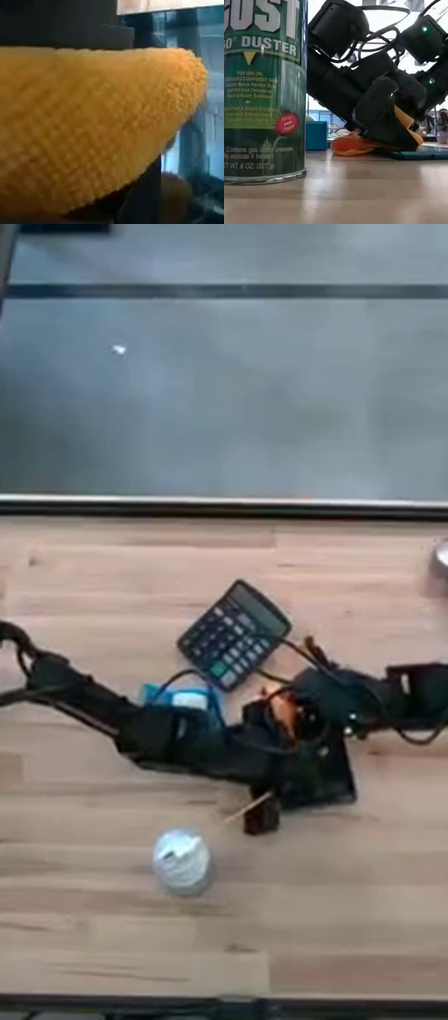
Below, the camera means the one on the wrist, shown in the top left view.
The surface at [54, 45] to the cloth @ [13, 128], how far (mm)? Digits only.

22

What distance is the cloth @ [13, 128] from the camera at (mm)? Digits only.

55

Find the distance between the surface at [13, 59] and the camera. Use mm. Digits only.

56

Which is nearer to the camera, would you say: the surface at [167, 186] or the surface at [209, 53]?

surface at [167, 186]

